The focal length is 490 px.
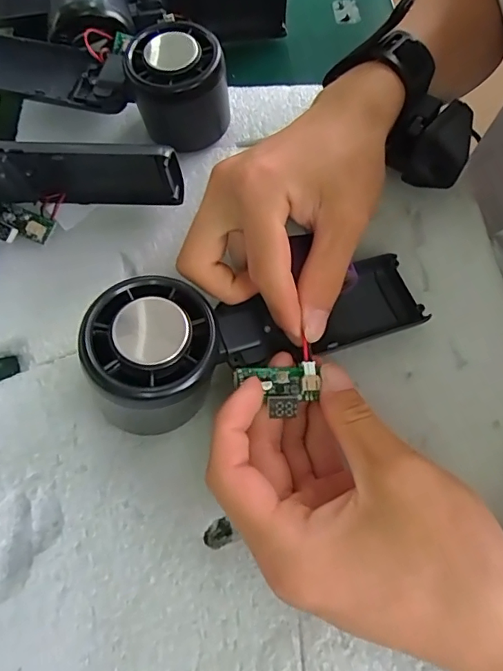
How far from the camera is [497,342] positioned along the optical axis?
0.853ft

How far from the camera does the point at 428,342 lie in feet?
0.858

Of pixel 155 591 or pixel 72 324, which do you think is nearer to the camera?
pixel 155 591

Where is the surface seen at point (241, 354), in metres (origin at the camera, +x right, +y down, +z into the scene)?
(-0.004, 0.007, 0.230)

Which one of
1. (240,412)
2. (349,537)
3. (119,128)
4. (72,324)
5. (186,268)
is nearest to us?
(349,537)

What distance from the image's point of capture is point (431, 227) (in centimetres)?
28.3

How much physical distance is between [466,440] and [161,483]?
5.64 inches

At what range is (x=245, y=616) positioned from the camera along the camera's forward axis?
22.0 centimetres

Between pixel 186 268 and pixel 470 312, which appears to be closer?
pixel 186 268

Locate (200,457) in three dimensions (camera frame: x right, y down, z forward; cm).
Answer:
(-2.3, 5.4, 24.1)

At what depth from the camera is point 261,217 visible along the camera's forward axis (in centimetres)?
20.4

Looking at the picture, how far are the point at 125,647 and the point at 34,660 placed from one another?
0.034 meters

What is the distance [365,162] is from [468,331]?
0.109 metres

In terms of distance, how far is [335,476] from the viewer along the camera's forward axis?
22.1 cm

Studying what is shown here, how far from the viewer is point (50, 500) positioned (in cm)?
23.5

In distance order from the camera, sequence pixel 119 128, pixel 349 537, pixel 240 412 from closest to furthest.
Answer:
pixel 349 537, pixel 240 412, pixel 119 128

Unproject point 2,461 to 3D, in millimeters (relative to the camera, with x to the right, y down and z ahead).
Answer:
(-111, 54, 238)

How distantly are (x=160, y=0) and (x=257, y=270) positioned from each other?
0.225 meters

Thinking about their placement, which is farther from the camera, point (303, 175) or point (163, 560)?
point (163, 560)

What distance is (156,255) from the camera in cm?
27.6

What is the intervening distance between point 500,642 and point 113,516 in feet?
0.503

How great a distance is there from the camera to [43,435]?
24.2cm

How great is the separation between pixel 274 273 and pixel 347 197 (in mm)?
46
